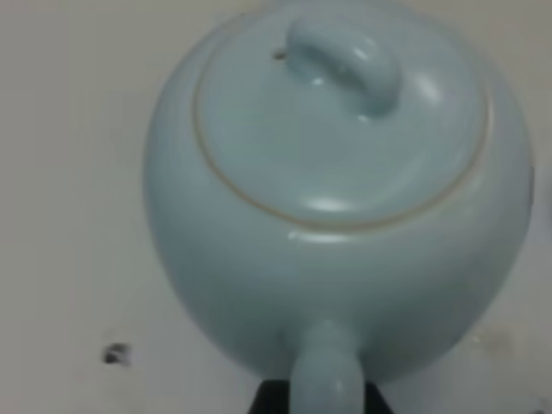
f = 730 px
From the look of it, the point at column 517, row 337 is 10.1 inches from the camera.
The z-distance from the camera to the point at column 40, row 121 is 13.6 inches.
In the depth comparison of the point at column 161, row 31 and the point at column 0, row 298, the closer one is the point at column 0, row 298.
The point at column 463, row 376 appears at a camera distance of 10.2 inches.
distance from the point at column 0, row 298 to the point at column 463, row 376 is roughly 7.3 inches
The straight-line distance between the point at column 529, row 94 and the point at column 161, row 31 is 6.8 inches.
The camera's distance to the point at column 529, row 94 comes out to 11.4 inches.
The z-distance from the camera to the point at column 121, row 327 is 11.2 inches.
